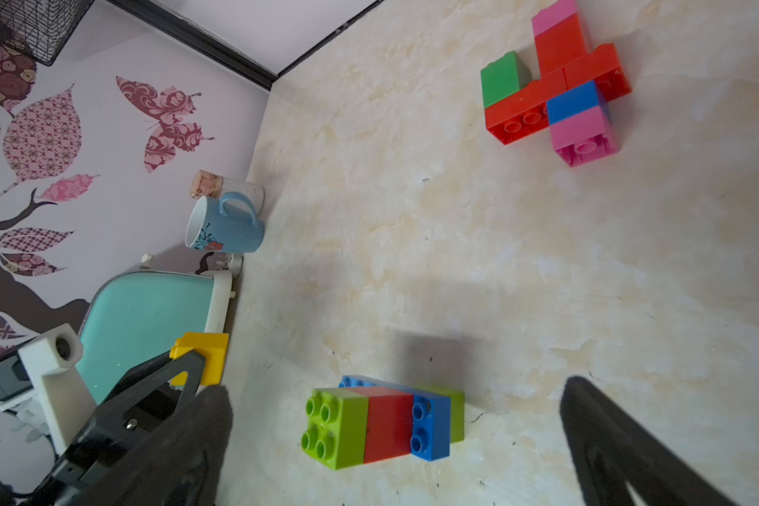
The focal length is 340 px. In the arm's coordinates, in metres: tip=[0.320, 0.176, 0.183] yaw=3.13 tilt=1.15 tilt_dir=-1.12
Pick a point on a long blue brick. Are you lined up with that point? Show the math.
Long blue brick: pixel (430, 405)
Where the gripper would land if lowered straight down: (603, 406)
Error right in the picture ≈ -0.082 m
Error up in the picture ≈ -0.001 m
Picture right, in the arm's axes = (cos(yaw), sin(yaw)) = (cos(3.13), sin(3.13)) = (-1.000, 0.012)
Picture up, in the arm's axes = (-sin(yaw), cos(yaw)) = (-0.012, -1.000)
Move = error right × picture right + error up × picture up = -0.082 × (-1.000, 0.012) + (-0.001) × (-0.012, -1.000) = (0.082, 0.000) m
Target = tip + move = (0.320, 0.176) + (0.082, 0.000) = (0.402, 0.176) m
Distance to move = √(0.082² + 0.000²) = 0.082 m
Lined up (within 0.02 m)? 0.082 ≥ 0.02, so no
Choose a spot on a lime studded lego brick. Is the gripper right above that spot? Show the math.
Lime studded lego brick: pixel (332, 442)
Where the gripper would land if lowered straight down: (603, 406)
Error right in the picture ≈ -0.105 m
Error up in the picture ≈ -0.017 m
Picture right, in the arm's axes = (cos(yaw), sin(yaw)) = (cos(3.13), sin(3.13)) = (-1.000, 0.012)
Picture up, in the arm's axes = (-sin(yaw), cos(yaw)) = (-0.012, -1.000)
Move = error right × picture right + error up × picture up = -0.105 × (-1.000, 0.012) + (-0.017) × (-0.012, -1.000) = (0.105, 0.016) m
Target = tip + move = (0.320, 0.176) + (0.105, 0.016) = (0.425, 0.192) m
Distance to move = √(0.105² + 0.016²) = 0.106 m
Lined up (within 0.02 m)? 0.106 ≥ 0.02, so no
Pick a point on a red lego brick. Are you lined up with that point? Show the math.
Red lego brick: pixel (563, 43)
Where the gripper would land if lowered straight down: (603, 406)
Error right in the picture ≈ 0.042 m (measured in the arm's xy plane; from this camera angle, the point appears left of the landing spot)
Error up in the picture ≈ 0.215 m
Picture right, in the arm's axes = (cos(yaw), sin(yaw)) = (cos(3.13), sin(3.13)) = (-1.000, 0.012)
Picture up, in the arm's axes = (-sin(yaw), cos(yaw)) = (-0.012, -1.000)
Move = error right × picture right + error up × picture up = 0.042 × (-1.000, 0.012) + 0.215 × (-0.012, -1.000) = (-0.045, -0.214) m
Target = tip + move = (0.320, 0.176) + (-0.045, -0.214) = (0.275, -0.038) m
Distance to move = √((-0.045)² + (-0.214)²) = 0.219 m
Lined up (within 0.02 m)? 0.219 ≥ 0.02, so no
